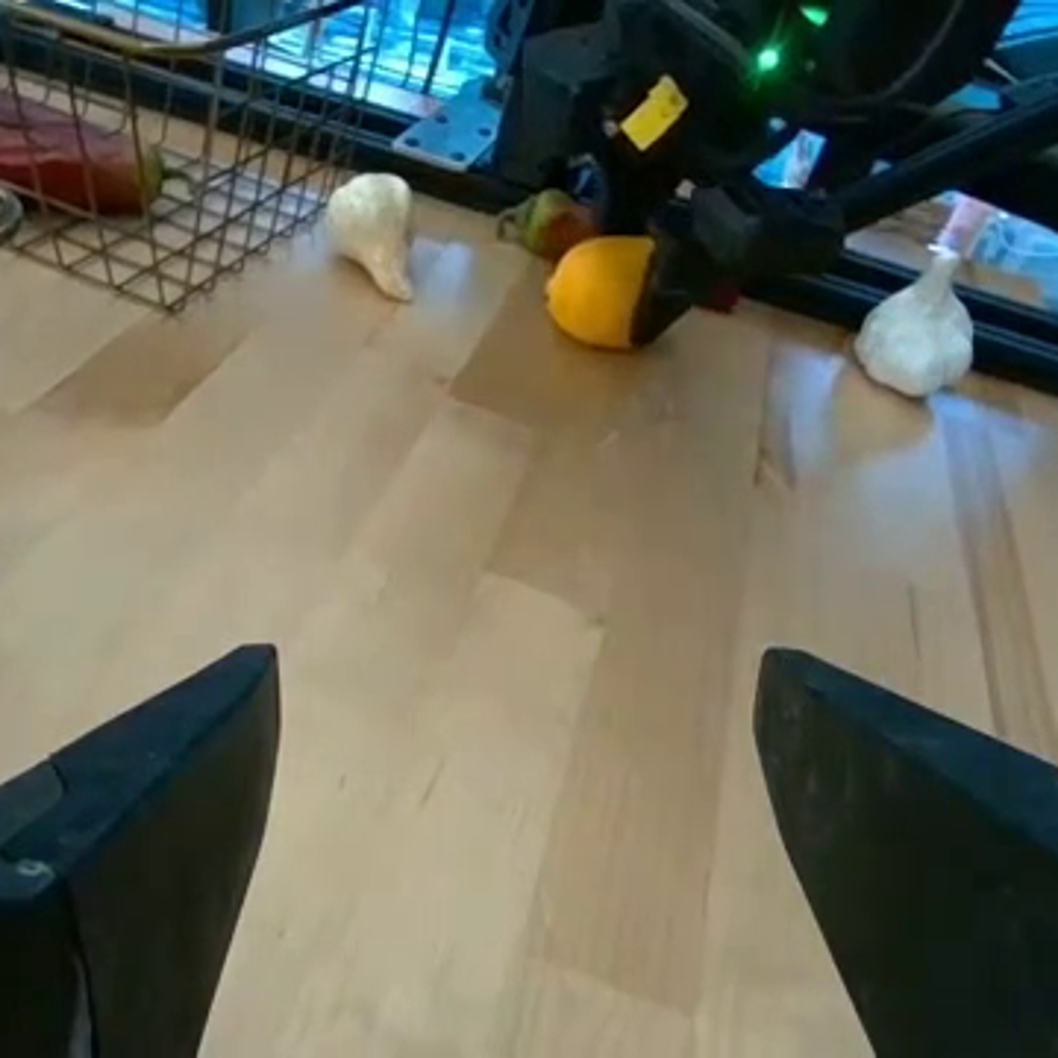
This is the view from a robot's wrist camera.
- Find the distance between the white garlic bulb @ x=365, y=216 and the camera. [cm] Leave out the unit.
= 48.7
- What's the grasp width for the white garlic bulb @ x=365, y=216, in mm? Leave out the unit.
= 40
